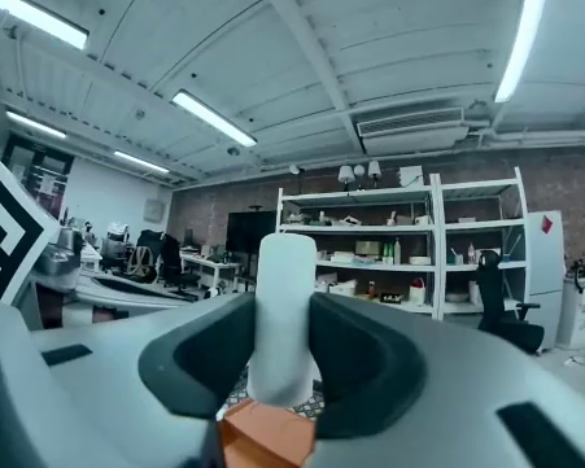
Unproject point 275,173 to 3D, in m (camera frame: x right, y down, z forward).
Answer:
(-0.286, -1.035, 3.203)

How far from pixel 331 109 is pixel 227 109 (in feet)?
4.18

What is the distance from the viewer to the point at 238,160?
129.78 inches

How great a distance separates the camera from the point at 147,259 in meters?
2.43

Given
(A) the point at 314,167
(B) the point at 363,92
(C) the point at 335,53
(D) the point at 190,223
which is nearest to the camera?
(C) the point at 335,53

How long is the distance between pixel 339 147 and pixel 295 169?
2.830 feet

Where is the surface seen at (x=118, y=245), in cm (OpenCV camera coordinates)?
(-303.1, 32.5, 277.7)

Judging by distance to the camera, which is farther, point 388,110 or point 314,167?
point 314,167

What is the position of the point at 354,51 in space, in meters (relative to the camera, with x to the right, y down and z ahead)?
(0.539, -1.484, 1.149)

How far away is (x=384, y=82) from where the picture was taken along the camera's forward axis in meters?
1.44

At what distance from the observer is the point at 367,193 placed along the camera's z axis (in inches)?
80.30

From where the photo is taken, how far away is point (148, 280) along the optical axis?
2.36m

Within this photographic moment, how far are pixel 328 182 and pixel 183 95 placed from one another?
2.20 metres

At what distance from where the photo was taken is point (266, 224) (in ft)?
9.62

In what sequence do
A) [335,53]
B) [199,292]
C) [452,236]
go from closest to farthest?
[335,53], [452,236], [199,292]

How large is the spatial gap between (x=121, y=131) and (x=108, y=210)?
7.144ft

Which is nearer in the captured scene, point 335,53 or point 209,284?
point 335,53

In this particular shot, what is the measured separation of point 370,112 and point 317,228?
1492mm

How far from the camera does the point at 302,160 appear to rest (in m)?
3.17

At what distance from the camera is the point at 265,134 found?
2416mm

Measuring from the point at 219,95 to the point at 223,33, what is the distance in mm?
807

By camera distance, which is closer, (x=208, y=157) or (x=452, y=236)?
(x=452, y=236)

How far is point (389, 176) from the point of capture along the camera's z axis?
7.873ft
